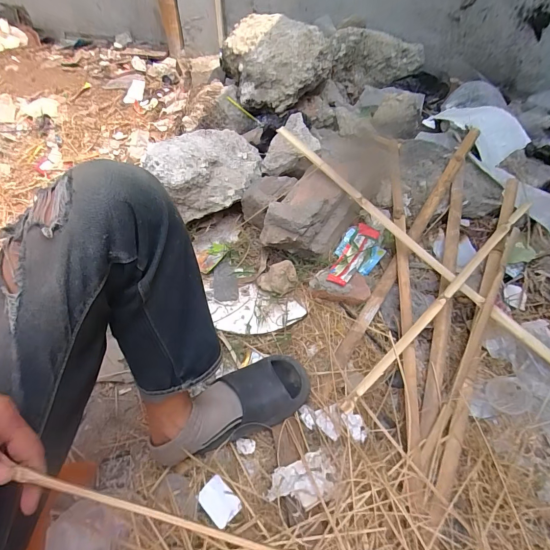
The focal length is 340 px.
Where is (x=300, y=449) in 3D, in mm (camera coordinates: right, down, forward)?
(45, 315, 649)

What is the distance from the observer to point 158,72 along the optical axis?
1346 millimetres

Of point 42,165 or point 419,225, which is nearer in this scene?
point 419,225

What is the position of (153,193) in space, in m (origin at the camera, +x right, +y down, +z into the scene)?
(-0.133, -0.089, 0.356)

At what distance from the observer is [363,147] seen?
102.0 centimetres

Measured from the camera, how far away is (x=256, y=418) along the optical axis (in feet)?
2.161

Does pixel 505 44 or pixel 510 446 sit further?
pixel 505 44

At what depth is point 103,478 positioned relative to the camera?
645 millimetres

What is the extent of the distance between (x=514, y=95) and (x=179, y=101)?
1.203 metres

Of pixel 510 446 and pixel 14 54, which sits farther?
pixel 14 54

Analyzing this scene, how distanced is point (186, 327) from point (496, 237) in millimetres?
755

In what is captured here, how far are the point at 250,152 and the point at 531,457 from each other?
0.906m

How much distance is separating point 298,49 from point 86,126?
79.6 centimetres

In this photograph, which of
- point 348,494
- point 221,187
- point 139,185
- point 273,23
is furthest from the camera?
point 273,23

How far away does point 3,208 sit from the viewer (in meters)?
0.960

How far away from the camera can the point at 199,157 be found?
830mm

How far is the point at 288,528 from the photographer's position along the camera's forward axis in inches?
22.94

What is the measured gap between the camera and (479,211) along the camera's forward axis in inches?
37.08

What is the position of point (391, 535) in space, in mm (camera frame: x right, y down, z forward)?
(177, 398, 571)

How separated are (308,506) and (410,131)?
1.022 meters

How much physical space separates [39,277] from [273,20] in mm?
1136

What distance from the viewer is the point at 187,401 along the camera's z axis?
0.565 meters

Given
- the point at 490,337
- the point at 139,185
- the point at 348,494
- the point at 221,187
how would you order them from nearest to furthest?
the point at 139,185 < the point at 348,494 < the point at 490,337 < the point at 221,187
